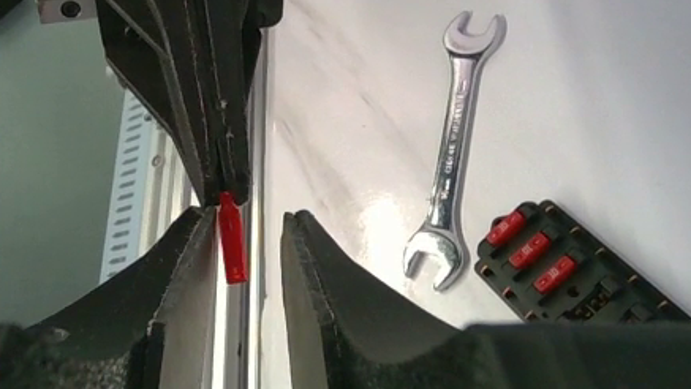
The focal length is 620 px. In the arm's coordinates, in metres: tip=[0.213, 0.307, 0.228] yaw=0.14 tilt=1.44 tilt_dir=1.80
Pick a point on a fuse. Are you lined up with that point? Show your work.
Fuse: pixel (233, 239)
Where the gripper would land if lowered straight down: (235, 221)
Gap right in the image ≈ -0.002 m
Gap up in the image ≈ -0.003 m
Image right, in the arm's axes = (cos(yaw), sin(yaw)) = (cos(0.14), sin(0.14)) = (0.990, 0.140)
Image up, in the arm's axes = (-sin(yaw), cos(yaw)) = (-0.140, 0.990)
Move = gap right * image right + gap up * image up = -0.002 * (0.990, 0.140) + (-0.003) * (-0.140, 0.990) = (-0.002, -0.003) m
Target = tip + move = (0.213, 0.307) + (-0.002, -0.003) = (0.211, 0.304) m
Length of the move = sqrt((-0.002)^2 + (-0.003)^2) = 0.004 m
Lined up (within 0.02 m)? 0.004 < 0.02, so yes
